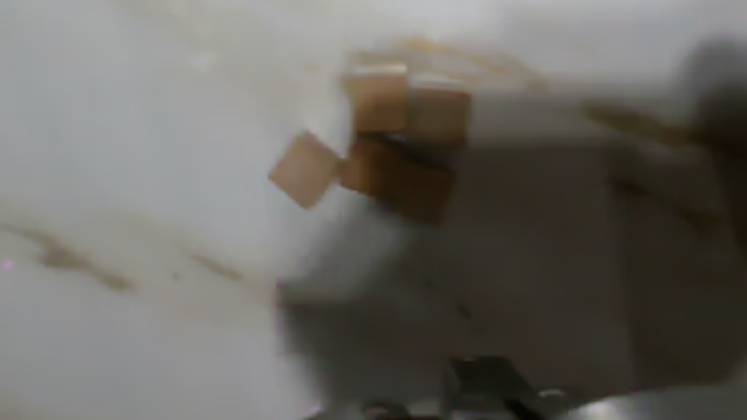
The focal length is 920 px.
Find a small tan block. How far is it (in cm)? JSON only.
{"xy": [305, 169], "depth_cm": 32.5}
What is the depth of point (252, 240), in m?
0.331
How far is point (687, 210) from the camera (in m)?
0.322
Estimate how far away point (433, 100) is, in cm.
31.9
